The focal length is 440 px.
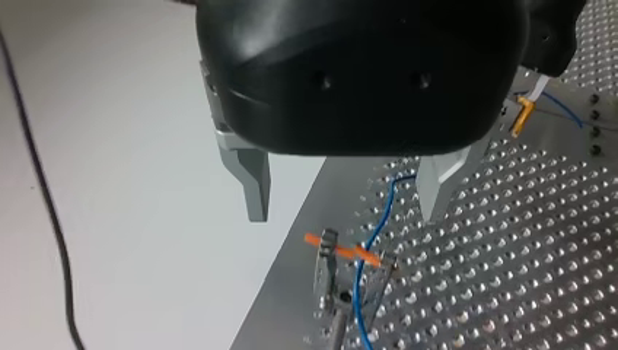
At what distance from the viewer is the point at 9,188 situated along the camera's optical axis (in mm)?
409

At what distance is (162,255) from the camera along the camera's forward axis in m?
0.368

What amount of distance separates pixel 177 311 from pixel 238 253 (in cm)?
6.6

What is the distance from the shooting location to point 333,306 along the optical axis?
22.3cm

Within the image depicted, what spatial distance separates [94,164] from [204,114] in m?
0.122

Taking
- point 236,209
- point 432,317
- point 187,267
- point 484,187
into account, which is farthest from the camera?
point 484,187

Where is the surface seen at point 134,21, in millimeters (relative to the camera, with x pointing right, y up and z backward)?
(-243, 228, -604)

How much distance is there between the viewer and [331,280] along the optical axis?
0.209 metres

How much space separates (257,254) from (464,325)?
172 millimetres

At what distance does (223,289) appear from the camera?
13.77 inches

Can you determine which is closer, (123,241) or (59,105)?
(123,241)

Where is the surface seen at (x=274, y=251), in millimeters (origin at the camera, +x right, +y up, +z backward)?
(-33, -53, -373)

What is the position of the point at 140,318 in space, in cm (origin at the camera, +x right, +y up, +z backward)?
(-12.9, -9.7, -33.2)

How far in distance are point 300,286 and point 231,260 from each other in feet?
0.208

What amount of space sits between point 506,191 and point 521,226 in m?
0.042

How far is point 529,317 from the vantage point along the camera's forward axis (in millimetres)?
342

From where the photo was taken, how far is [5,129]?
46.0cm

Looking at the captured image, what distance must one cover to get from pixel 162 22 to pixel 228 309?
439mm

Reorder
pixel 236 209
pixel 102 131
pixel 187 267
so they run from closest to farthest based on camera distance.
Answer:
pixel 187 267 → pixel 236 209 → pixel 102 131

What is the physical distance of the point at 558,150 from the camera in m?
0.462

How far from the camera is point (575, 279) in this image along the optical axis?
36.6 cm

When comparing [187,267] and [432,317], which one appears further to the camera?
[187,267]

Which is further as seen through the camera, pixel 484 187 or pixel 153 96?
pixel 153 96
